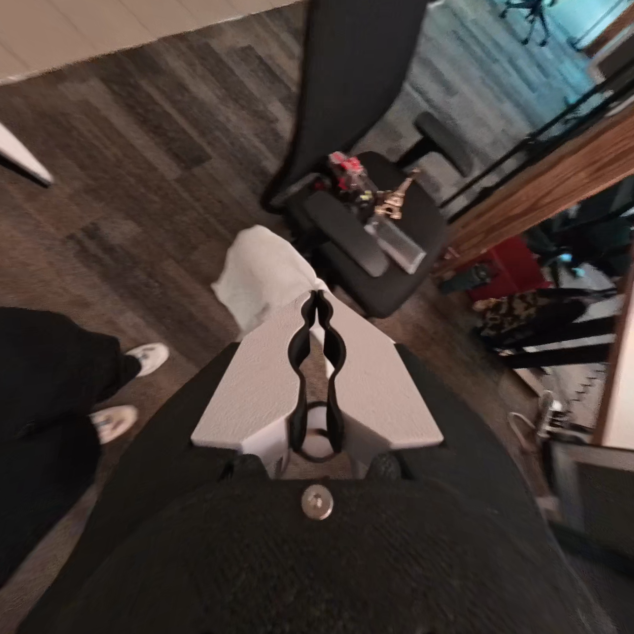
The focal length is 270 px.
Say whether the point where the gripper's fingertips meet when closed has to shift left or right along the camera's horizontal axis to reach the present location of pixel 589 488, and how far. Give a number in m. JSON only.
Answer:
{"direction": "right", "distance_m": 0.352}

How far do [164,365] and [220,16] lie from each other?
207.7 cm

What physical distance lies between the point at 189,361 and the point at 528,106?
12.758 ft

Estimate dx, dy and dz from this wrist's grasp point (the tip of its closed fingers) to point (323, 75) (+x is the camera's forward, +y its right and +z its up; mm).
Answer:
(344, 11, 436)

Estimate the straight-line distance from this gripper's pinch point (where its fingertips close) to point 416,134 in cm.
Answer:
234.8

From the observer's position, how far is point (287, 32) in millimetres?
1765

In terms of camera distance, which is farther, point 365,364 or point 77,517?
point 77,517

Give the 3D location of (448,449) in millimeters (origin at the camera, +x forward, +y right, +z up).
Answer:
(62, 31, -31)

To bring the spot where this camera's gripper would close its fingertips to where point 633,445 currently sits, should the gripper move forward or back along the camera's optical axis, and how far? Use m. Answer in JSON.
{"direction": "forward", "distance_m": 0.557}

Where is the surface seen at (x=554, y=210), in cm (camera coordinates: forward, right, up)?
(106.4, 95.0, 42.5)

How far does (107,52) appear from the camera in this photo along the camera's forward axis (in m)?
1.29

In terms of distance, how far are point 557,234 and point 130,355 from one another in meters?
2.31

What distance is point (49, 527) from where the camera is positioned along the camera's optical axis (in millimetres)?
374

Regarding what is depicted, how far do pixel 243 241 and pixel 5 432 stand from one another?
1.270ft

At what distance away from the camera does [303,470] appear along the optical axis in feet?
3.67

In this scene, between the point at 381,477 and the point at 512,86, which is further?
the point at 512,86

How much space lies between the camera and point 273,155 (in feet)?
4.83

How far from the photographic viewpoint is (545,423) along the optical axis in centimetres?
157.7

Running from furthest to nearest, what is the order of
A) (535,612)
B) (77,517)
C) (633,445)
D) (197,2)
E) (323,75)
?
(197,2), (77,517), (633,445), (323,75), (535,612)

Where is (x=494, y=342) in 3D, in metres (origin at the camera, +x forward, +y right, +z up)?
(1.450, 0.967, -0.138)

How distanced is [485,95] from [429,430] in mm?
3520

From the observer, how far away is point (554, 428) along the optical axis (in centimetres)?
158.0

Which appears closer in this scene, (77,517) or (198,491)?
(198,491)

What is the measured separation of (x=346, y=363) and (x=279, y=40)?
244.1cm

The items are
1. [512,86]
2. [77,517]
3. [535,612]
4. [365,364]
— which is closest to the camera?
[535,612]

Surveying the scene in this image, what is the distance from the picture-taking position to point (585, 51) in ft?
11.89

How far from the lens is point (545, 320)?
1.23 metres
